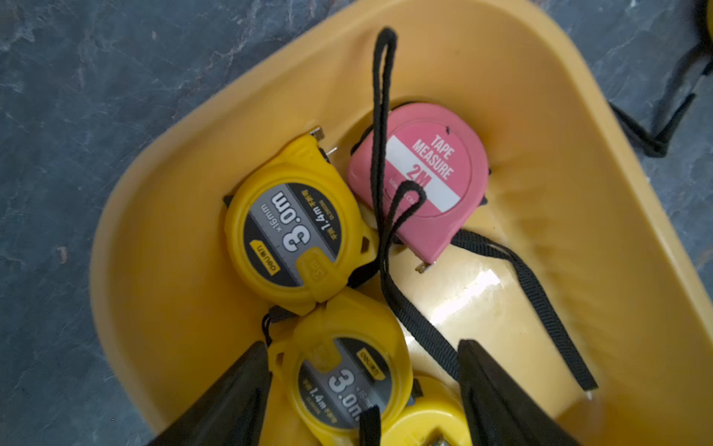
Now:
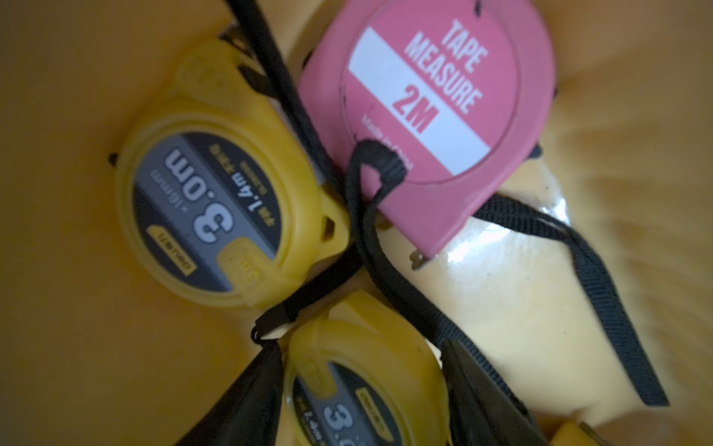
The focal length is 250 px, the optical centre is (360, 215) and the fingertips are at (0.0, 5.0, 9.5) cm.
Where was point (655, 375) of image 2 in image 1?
[583, 361]
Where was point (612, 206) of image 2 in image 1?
[532, 237]
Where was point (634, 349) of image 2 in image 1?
[566, 342]
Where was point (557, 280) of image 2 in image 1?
[509, 292]
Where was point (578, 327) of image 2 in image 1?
[528, 328]
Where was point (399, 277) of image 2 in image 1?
[395, 286]
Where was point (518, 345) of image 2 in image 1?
[490, 344]
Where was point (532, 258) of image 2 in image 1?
[491, 276]
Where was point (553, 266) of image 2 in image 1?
[505, 280]
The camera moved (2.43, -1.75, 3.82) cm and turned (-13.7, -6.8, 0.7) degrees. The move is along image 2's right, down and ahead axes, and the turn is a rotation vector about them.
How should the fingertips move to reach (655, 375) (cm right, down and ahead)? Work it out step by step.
Match in image 1: (583, 361)
Lens distortion: small
Corrected for the turn = (583, 361) rotated by (13.7, 6.8, -0.7) degrees = (615, 298)
Disparity in y = 298 - 375 = -77 px
Pixels from centre = 298 - 215 = 83 px
Depth = (focal length × move down - pixels from centre × move ahead) / disparity = (250 × (-1.75) - 83 × 3.82) / (-77) = (-437.5 - 317.06) / (-77) = -754.56 / (-77) = 9.8 cm
Right of the camera ≈ 11.6 cm
Down from the camera ≈ 5.9 cm
From the fingertips = (right, down, depth) - fingertips = (11.6, 5.9, 9.8) - (0.0, 5.0, 9.5) = (11.6, 0.9, 0.3) cm
Between the fingers? no
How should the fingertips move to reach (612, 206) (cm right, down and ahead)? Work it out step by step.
Match in image 1: (532, 237)
Lens distortion: small, but non-square pixels can throw off triangulation
Depth ≈ 7.7 cm
Right of the camera = (x - centre x) × depth / focal length = (612 - 360) × 7.7 / 250 = 7.8 cm
Down from the camera = (y - centre y) × depth / focal length = (206 - 215) × 7.7 / 250 = -0.3 cm
From the fingertips = (right, down, depth) - fingertips = (7.8, -0.3, 7.7) - (0.0, 5.0, 9.5) = (7.8, -5.3, -1.8) cm
Between the fingers? no
